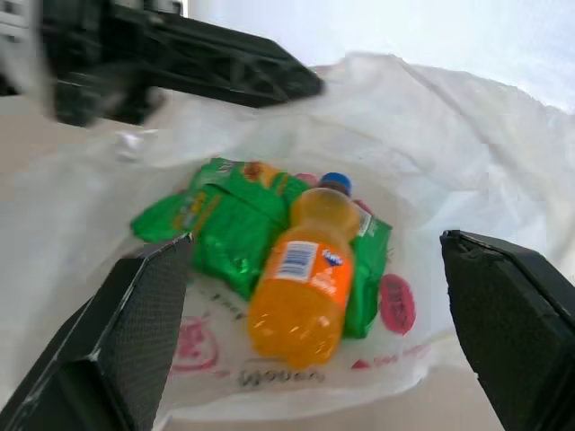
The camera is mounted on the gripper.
the orange drink bottle @ [304, 282] camera depth - 8.0 inches
distance between the orange drink bottle @ [304, 282] and the spot at [490, 296] - 5.2 inches
Euclidean the spot at [57, 24]–the spot at [490, 399] - 6.7 inches
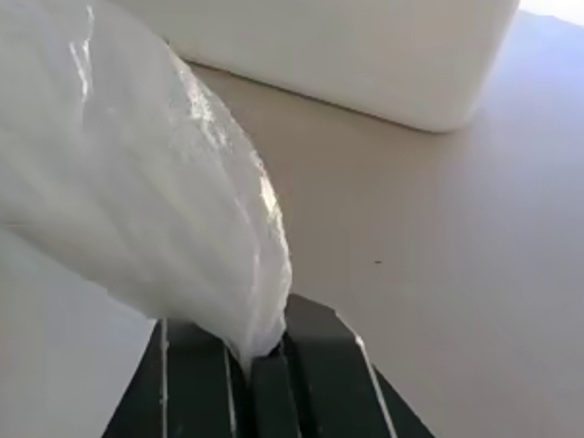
the spot at [387, 127] camera depth - 15.8 inches
distance between the spot at [129, 421] and the spot at [239, 171] - 1.3 inches
Euclidean the spot at [362, 83]–the spot at [95, 39] - 11.9 inches
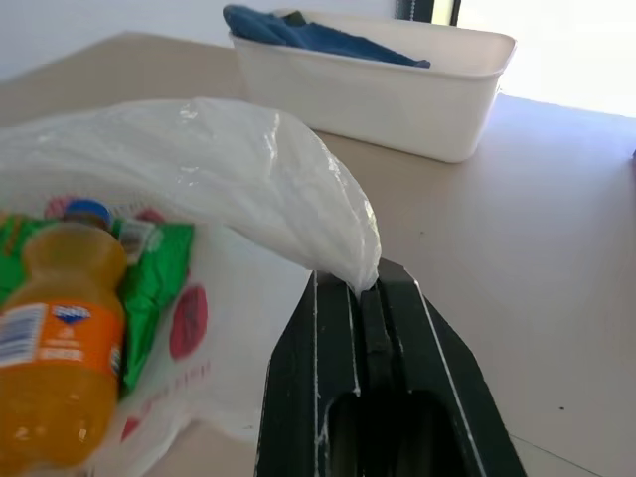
the green snack packet @ [155, 282] camera depth - 9.4 inches
distance between the green snack packet @ [155, 282] and the spot at [192, 346] - 1.8 inches
Euclidean the spot at [532, 439]–the orange drink bottle @ [54, 338] - 9.4 inches
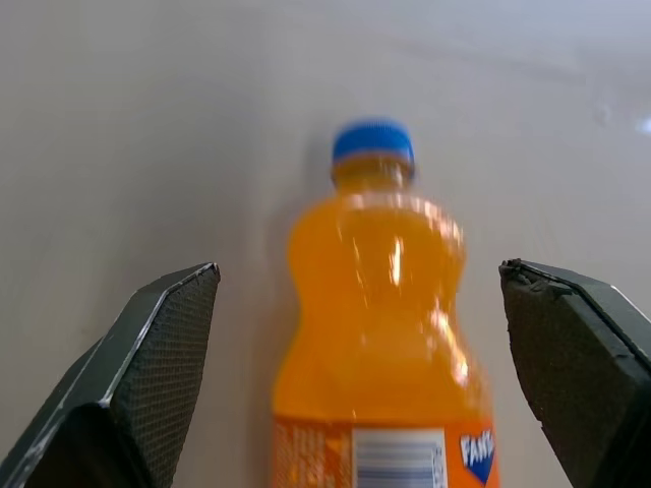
the spot at [296, 433] camera depth - 4.0 inches
distance between the spot at [551, 376] and the spot at [519, 363] - 0.5 inches
Euclidean the spot at [398, 130]–the spot at [544, 270] - 3.1 inches
